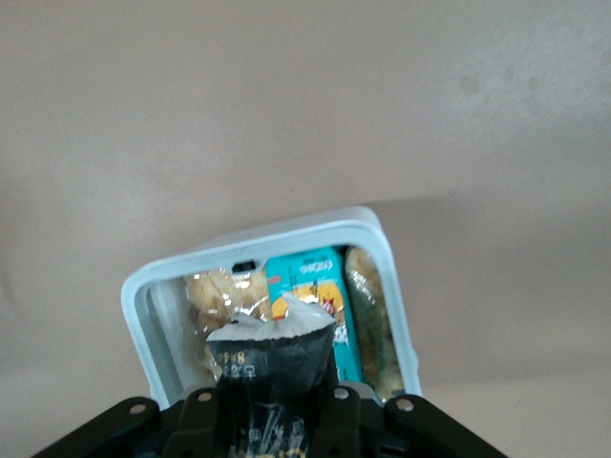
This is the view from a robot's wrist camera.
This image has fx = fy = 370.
Q: distance between the point at (243, 403) and the dark snack packet at pixel (269, 361) in inches? 0.7 inches
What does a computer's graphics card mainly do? Renders images for the display
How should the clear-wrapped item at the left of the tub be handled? Gently, without squeezing it hard
Give me the depth of the point at (8, 177). (in inches) 13.1 inches
How far is the dark snack packet at pixel (269, 361) from me, looking through this camera in inches? 4.5 inches
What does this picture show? A black gripper is at a dark packet above a pale plastic tub holding other packaged items, on a plain beige surface.
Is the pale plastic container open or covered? Open
